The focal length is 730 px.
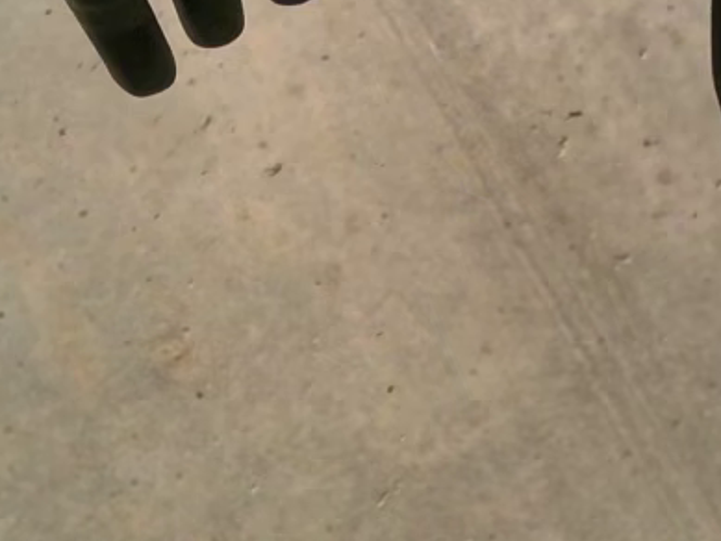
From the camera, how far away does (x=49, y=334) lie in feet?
1.622

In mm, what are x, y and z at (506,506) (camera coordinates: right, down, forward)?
(95, 153, 465)

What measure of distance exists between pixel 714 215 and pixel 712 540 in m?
0.222

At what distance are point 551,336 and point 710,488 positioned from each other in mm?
145

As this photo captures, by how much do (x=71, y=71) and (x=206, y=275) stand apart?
179mm

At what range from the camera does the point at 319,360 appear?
487 millimetres

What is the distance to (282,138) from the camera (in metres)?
0.518

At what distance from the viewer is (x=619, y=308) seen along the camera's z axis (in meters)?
0.489

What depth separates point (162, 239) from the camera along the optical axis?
505 mm

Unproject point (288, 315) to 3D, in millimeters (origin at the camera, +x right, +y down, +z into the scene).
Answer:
(-47, 30, 493)

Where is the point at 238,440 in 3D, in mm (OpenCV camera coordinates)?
(-77, 109, 478)

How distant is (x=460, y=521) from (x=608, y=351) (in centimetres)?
15.0

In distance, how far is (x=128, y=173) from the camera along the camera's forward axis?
51.5cm

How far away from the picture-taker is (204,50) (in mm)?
532

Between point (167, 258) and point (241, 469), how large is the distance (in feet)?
0.486

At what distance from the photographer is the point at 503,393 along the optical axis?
1.573 ft

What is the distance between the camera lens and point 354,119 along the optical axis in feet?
1.706

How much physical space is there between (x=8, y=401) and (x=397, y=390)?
0.248 metres
